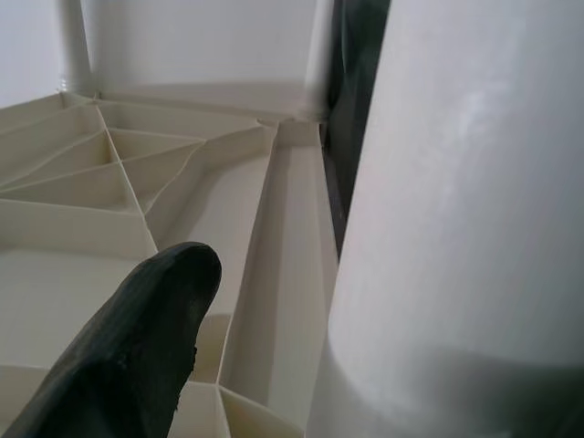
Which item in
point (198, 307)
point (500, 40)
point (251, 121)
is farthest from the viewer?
point (251, 121)

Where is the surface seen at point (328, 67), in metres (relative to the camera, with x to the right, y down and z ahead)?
(0.045, -0.182, 0.463)

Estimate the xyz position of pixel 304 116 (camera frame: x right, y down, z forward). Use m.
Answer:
(0.015, -0.125, 0.477)

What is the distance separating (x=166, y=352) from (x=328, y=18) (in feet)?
1.510

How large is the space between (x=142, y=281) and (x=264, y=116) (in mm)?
445

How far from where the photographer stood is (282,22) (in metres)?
0.448

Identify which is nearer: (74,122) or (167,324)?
(167,324)

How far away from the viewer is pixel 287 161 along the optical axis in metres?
0.403

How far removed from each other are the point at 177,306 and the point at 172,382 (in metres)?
0.014

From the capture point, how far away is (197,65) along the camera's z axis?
1.536 feet

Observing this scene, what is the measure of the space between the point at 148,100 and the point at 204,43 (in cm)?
10.5

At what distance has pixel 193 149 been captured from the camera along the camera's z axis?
31.5cm

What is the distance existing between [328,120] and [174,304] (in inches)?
16.97

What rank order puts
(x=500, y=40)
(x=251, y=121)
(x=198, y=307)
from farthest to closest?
(x=251, y=121) > (x=198, y=307) > (x=500, y=40)

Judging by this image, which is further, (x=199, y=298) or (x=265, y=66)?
(x=265, y=66)

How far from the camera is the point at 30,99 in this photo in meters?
0.464

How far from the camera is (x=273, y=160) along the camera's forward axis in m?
0.391

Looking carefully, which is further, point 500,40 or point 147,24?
point 147,24

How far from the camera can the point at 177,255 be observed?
3.30 inches

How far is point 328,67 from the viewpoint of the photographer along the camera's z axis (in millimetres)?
463

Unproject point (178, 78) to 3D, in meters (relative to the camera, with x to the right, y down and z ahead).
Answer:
(-0.145, -0.174, 0.474)

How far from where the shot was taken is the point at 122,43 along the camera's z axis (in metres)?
0.456
